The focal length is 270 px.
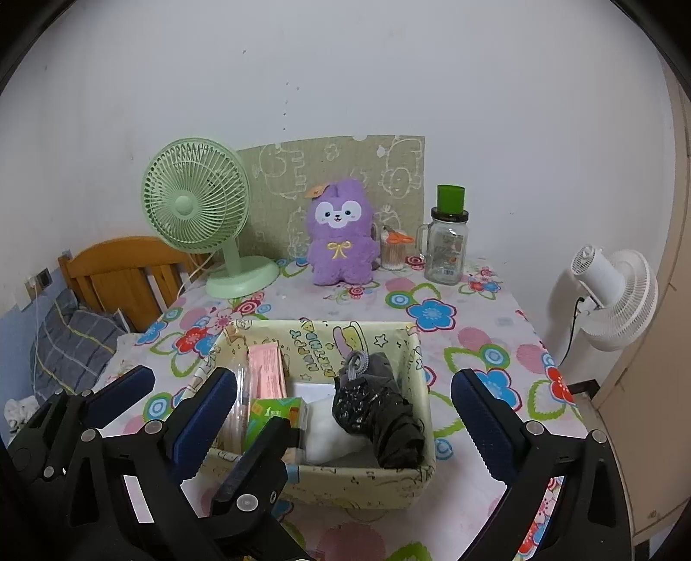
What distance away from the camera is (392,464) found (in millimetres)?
137

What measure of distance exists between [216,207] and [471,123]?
547mm

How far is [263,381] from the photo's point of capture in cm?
25.8

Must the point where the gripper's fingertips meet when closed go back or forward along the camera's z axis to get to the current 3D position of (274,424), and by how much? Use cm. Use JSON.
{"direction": "back", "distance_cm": 3.0}

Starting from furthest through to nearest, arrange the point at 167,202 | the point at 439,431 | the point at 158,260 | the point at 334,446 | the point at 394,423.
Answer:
1. the point at 158,260
2. the point at 167,202
3. the point at 439,431
4. the point at 334,446
5. the point at 394,423

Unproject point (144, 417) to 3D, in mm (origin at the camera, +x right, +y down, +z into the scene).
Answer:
(-273, 167, 260)

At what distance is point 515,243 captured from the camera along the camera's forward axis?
22.63 inches

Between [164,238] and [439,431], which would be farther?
[164,238]

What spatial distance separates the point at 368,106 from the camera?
45.8cm

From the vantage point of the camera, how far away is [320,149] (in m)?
0.519

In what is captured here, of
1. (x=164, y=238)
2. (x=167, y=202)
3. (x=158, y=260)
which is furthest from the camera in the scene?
(x=158, y=260)

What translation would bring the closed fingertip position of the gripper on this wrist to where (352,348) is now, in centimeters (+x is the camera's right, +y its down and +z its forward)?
(0.8, 1.7, 13.8)

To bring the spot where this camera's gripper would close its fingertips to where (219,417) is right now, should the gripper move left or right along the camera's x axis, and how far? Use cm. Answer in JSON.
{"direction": "left", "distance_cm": 4.8}

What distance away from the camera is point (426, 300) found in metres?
0.457

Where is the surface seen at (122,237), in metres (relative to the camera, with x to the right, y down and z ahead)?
(-0.741, -0.197, 0.650)

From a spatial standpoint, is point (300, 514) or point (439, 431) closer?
point (300, 514)

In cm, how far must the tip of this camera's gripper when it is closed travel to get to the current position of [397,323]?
13.5

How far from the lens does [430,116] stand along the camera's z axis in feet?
1.487

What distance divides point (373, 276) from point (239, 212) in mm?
291

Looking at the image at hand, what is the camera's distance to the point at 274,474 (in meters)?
0.078

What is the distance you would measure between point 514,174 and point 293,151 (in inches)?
20.40

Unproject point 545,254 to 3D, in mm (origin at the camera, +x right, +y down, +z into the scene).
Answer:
(559, -114, 575)

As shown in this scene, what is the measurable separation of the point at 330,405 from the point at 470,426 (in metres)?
0.187

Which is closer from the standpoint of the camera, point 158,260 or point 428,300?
point 428,300

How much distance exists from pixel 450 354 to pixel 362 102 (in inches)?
20.25

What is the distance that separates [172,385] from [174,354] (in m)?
0.074

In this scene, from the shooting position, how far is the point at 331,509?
183 mm
